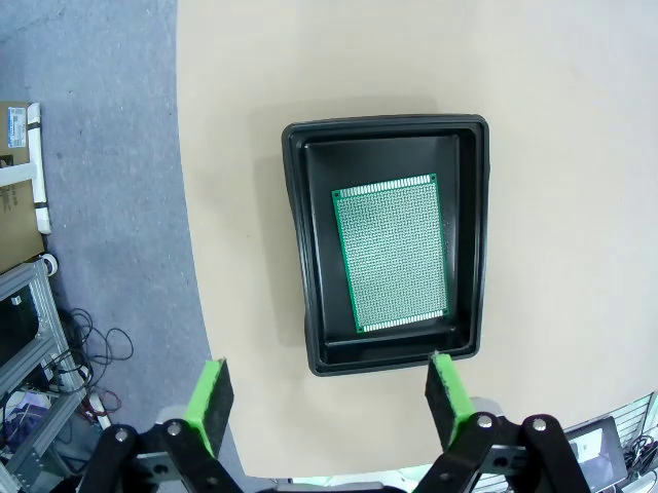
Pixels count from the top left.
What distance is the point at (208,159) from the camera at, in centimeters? Approximately 25.8 cm
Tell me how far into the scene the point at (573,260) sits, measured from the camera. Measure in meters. Approximately 0.298 m
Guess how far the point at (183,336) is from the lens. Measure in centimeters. Approximately 127.4 cm
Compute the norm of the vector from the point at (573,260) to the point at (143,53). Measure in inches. Approximately 49.2 in
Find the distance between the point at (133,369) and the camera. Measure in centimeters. Approximately 131.6 cm
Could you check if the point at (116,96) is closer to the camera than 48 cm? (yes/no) No
